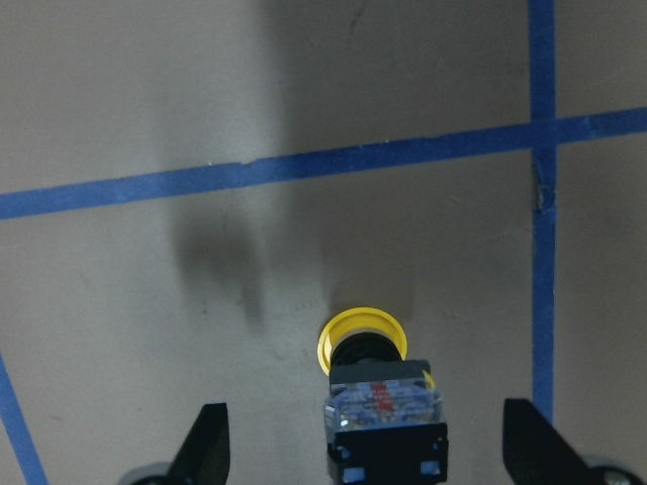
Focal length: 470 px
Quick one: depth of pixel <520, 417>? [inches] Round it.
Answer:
About 5in from the camera.
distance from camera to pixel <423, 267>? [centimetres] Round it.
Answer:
About 20cm from the camera.
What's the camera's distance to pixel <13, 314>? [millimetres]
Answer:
Looks like 200mm.
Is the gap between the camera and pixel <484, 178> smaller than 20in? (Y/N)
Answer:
Y
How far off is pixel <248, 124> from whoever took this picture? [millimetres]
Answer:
It's 182mm away.
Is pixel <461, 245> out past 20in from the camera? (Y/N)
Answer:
N
